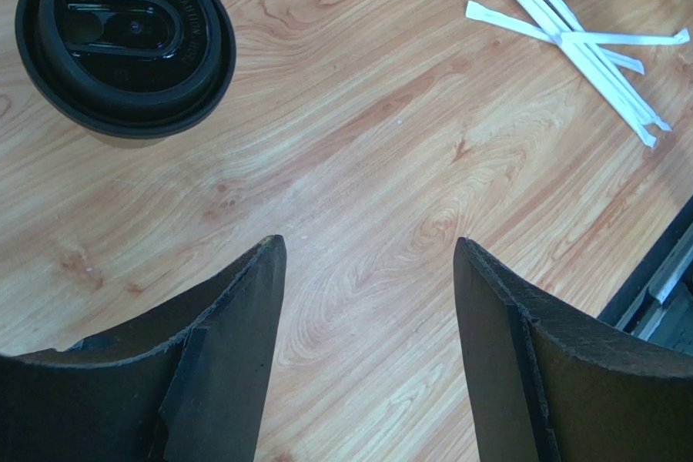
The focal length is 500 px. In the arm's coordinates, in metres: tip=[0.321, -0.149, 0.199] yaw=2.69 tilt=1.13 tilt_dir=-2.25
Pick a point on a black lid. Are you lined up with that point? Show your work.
Black lid: at (123, 25)
Spot straight below the gripper: (241, 273)
Offset right in the picture ~ -0.078 m
Offset up in the picture ~ 0.098 m
Picture right, in the arm's axes = (cos(yaw), sin(yaw)) = (cos(2.69), sin(2.69)) = (-0.900, 0.436)
Picture up, in the arm's axes = (-sin(yaw), cos(yaw)) = (-0.436, -0.900)
Move = offset right * picture right + offset up * picture up = -0.078 * (-0.900, 0.436) + 0.098 * (-0.436, -0.900) = (0.027, -0.122) m
Target = tip + move = (0.321, -0.149) + (0.027, -0.122) = (0.348, -0.271) m
Distance to move = sqrt(0.027**2 + (-0.122)**2) = 0.125 m
Lined up (within 0.02 m)? 0.125 >= 0.02, so no
